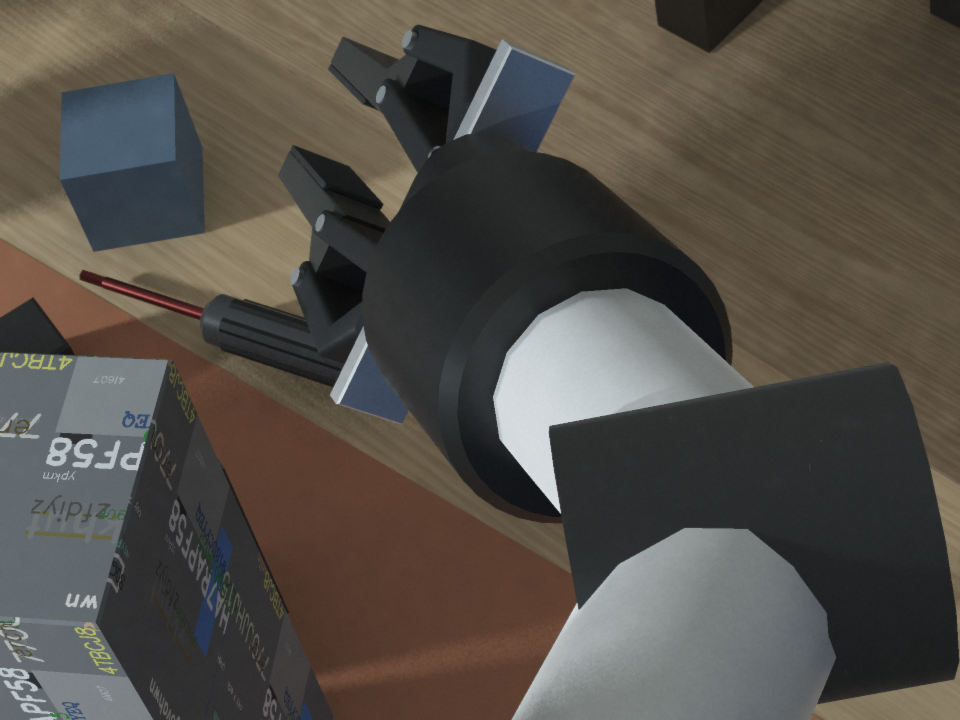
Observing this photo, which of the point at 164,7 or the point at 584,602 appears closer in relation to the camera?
the point at 584,602

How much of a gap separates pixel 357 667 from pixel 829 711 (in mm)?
149

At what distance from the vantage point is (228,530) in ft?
1.996

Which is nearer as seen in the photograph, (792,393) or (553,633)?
(792,393)

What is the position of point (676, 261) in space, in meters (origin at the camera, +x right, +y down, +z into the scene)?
(0.039, -0.020, 0.472)

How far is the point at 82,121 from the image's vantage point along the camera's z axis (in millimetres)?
843

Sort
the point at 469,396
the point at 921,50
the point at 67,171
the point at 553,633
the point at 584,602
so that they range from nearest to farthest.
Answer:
the point at 584,602 < the point at 469,396 < the point at 553,633 < the point at 67,171 < the point at 921,50

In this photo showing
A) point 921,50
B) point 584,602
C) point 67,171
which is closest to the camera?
point 584,602

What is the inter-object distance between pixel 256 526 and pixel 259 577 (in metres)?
0.146

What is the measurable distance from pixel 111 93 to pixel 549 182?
15.43 inches

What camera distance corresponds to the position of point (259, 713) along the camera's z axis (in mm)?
641

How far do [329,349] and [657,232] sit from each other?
4.40 inches

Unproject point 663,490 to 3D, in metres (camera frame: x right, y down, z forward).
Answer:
(0.031, 0.022, 0.394)

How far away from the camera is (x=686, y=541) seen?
1.272 ft

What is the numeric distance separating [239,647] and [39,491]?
0.097m

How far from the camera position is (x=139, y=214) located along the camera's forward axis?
84.7cm

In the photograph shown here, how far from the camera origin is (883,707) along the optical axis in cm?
71.1

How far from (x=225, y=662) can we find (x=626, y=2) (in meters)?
1.515

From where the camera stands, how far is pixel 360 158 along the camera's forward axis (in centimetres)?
86.8

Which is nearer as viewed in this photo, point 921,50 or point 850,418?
point 850,418

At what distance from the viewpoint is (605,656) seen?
369mm

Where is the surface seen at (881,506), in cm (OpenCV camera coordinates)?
(6.6, 2.4, 38.8)

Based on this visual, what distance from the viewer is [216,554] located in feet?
1.968
